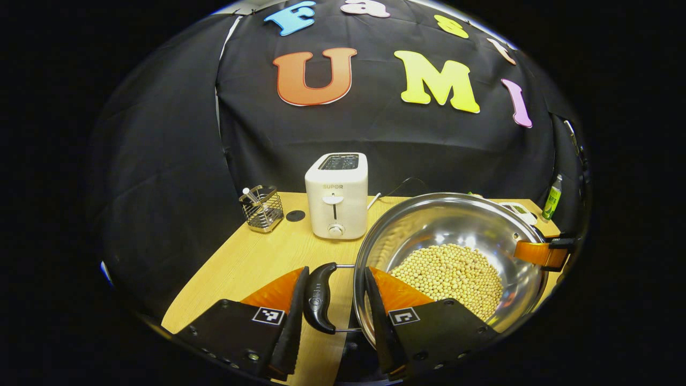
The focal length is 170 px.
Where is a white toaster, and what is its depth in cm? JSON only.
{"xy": [336, 175], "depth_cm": 29.6}
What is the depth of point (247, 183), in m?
0.640
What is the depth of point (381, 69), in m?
0.441
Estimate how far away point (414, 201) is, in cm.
21.0
